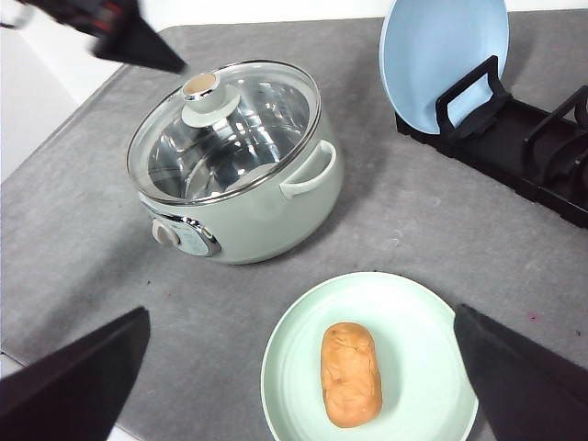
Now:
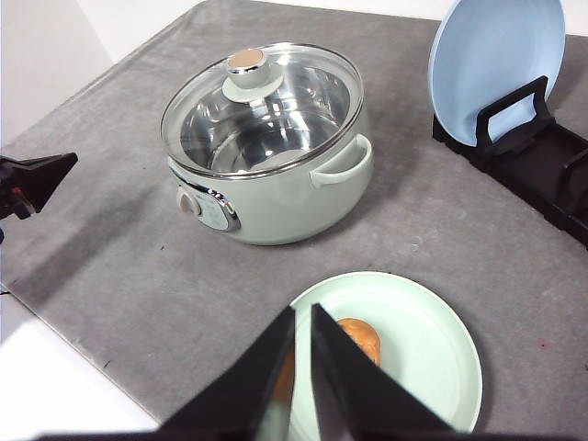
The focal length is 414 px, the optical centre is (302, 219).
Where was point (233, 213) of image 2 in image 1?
[212, 237]
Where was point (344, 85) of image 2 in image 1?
[302, 94]
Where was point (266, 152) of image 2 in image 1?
[239, 172]
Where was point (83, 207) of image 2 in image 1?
[64, 254]
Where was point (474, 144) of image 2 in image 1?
[438, 132]
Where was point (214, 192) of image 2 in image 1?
[189, 219]
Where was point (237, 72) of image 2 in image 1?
[193, 98]
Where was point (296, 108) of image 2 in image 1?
[260, 124]
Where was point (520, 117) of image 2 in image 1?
[478, 98]
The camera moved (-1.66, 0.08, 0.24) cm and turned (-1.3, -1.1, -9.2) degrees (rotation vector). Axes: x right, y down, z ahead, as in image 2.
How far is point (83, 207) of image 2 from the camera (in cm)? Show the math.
In image 1: (64, 254)
Lens distortion: small
With the camera's turn undone = (64, 254) rotated by (1.3, 1.1, 9.2) degrees = (73, 207)
Disparity in x = 73 - 83 = -10 px
Pixels from centre = 73 - 302 = -229 px
Depth = (focal length · move right - pixels from centre · move ahead) / disparity = (414 · (-1.66) - (-229) · 0.24) / (-10) = (-687.24 - (-54.96)) / (-10) = -632.28 / (-10) = 63.2 cm
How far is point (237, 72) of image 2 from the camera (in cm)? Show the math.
In image 1: (193, 98)
Lens distortion: small
With the camera's turn undone = (193, 98) rotated by (1.3, 1.1, 9.2) degrees = (222, 73)
Disparity in x = 222 - 237 = -15 px
Pixels from centre = 222 - 302 = -80 px
Depth = (focal length · move right - pixels from centre · move ahead) / disparity = (414 · (-1.66) - (-80) · 0.24) / (-15) = (-687.24 - (-19.2)) / (-15) = -668.04 / (-15) = 44.5 cm
